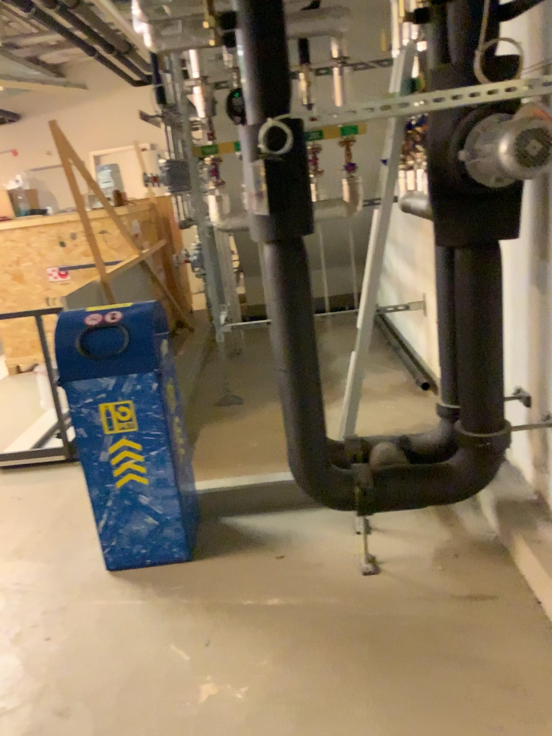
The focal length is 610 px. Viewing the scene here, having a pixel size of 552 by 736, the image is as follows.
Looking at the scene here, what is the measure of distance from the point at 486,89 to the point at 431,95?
15 cm

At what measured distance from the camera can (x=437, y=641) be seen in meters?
1.96

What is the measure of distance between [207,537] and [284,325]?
3.85 feet

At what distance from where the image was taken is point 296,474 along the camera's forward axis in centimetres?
225

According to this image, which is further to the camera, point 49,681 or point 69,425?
point 69,425

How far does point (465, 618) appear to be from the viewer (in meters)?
2.05

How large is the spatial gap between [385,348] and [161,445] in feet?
9.12

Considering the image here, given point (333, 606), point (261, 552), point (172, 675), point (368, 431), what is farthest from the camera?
point (368, 431)

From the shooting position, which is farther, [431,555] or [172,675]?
[431,555]

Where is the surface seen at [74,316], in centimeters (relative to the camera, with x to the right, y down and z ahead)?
(-77, -17, 232)

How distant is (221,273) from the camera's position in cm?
408

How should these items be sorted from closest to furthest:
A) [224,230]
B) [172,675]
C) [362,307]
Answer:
[172,675] < [362,307] < [224,230]

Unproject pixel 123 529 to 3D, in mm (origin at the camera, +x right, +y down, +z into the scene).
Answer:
(-624, 698, 2504)

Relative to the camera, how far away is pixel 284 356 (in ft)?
6.83

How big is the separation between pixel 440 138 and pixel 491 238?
36 cm

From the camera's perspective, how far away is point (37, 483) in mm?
3453

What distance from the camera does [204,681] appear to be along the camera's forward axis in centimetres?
192

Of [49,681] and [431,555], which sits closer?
[49,681]

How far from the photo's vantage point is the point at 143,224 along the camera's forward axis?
471 centimetres

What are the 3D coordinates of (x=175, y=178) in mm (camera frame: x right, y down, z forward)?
(-641, -1173, 3916)

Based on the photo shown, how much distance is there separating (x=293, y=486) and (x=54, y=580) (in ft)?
3.63

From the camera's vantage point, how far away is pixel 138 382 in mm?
2326

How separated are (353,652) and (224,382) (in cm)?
292
